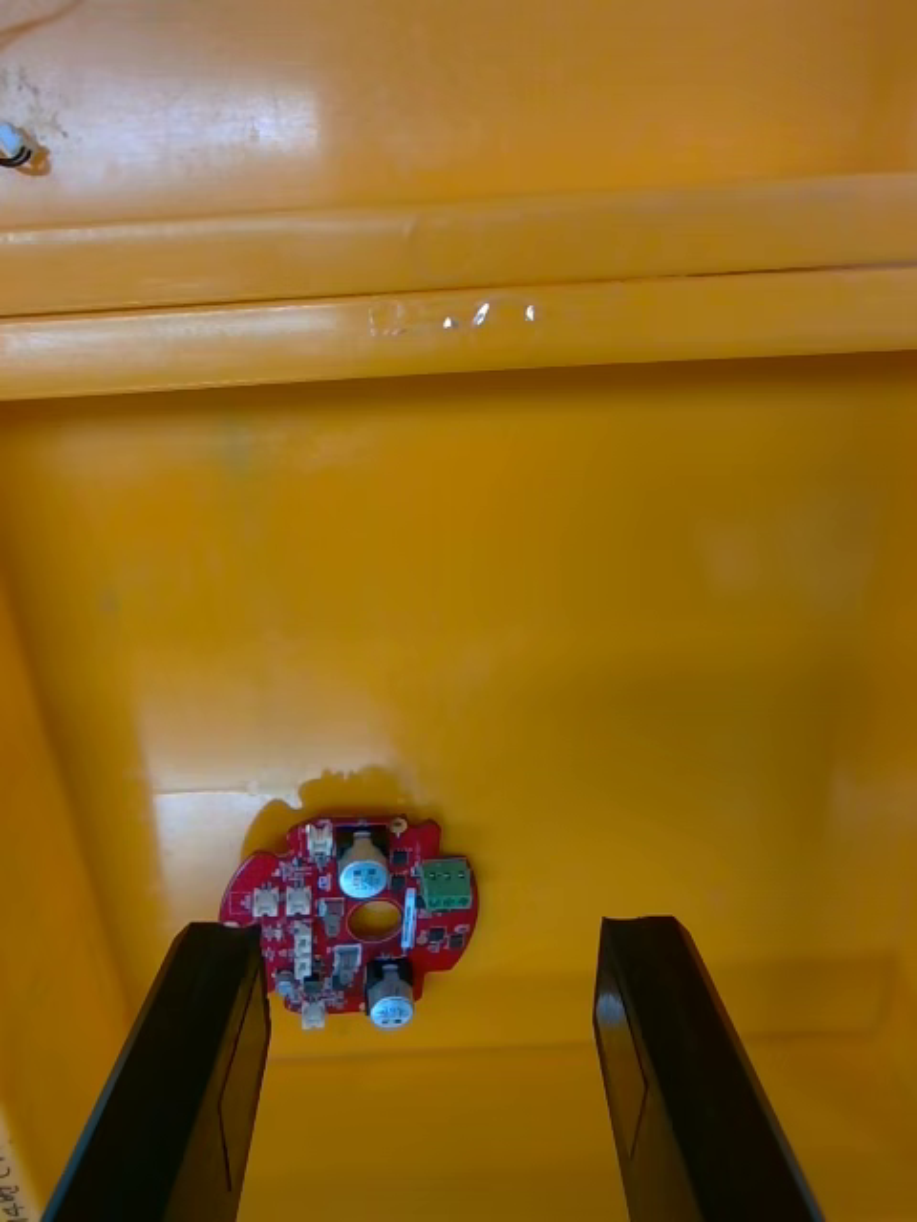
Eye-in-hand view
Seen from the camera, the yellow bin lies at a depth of 223 millimetres.
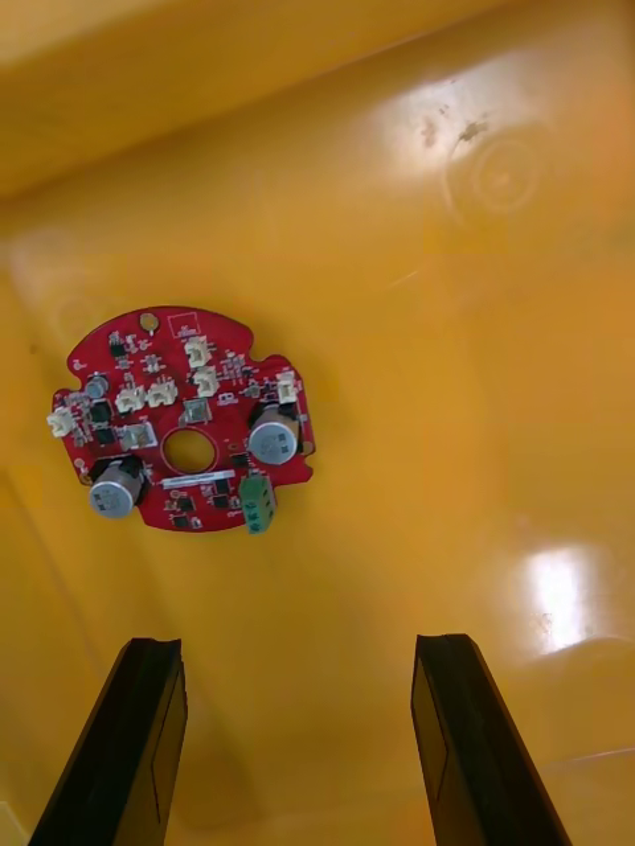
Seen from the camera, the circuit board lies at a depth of 177 millimetres.
